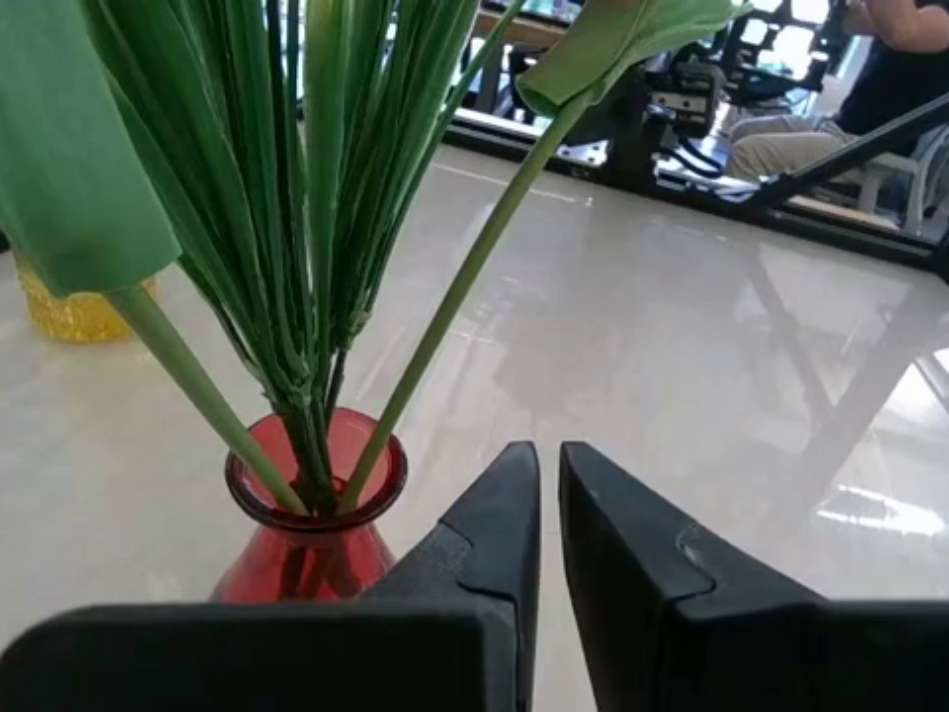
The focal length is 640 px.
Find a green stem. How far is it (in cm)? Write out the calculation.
Pixel: (370, 455)
Opposite edges: (340, 500), (576, 97)
Apparent size = √((576 - 340)² + (500 - 97)²) = 467 px
Physical size ≈ 11.0 cm
Distance = focal length · physical size / apparent size = 640 · 11.0 / 467 = 15.1 cm
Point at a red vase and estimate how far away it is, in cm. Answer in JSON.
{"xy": [313, 556], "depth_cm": 15.3}
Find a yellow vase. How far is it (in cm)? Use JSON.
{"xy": [80, 319], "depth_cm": 33.0}
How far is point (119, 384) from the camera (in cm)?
31.6
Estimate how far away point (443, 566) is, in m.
0.064
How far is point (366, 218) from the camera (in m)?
0.133
